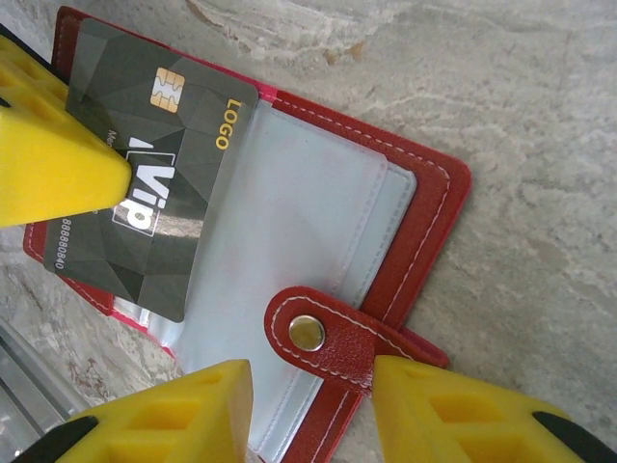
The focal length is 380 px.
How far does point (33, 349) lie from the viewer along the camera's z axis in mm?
220

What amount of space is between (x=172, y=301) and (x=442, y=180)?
92 mm

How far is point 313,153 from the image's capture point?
0.328ft

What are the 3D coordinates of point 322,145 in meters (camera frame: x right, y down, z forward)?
(0.003, -0.023, 0.098)

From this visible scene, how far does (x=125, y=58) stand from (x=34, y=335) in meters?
0.19

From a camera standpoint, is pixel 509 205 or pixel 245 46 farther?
pixel 245 46

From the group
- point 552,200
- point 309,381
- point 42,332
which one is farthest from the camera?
point 42,332

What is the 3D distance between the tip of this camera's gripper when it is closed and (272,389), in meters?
0.03

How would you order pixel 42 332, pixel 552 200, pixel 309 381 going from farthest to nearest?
1. pixel 42 332
2. pixel 309 381
3. pixel 552 200

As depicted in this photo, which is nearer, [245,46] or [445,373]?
[445,373]

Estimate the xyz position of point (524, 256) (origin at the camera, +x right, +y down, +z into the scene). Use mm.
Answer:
(45, 5, 78)

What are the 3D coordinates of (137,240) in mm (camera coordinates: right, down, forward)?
(-56, 3, 122)

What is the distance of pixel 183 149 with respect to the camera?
0.373ft

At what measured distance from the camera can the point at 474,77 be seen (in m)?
0.08

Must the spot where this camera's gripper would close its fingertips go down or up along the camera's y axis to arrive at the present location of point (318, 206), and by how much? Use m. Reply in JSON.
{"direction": "up", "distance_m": 0.042}

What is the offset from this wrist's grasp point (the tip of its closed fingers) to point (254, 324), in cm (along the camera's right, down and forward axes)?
(-1.8, -0.7, 2.2)

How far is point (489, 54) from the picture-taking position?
0.08 metres

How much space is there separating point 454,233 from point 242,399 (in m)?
0.06

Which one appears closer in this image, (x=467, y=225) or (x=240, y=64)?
(x=467, y=225)

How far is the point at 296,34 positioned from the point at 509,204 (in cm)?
7.2

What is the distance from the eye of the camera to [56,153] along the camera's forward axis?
0.10m

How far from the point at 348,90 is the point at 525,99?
41mm

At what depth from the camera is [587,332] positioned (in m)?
0.07

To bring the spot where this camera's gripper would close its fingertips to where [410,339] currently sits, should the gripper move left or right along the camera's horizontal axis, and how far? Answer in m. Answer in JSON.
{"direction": "right", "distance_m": 0.023}

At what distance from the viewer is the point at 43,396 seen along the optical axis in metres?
0.22

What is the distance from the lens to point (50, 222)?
0.12 meters

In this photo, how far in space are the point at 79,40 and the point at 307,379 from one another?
0.12 meters
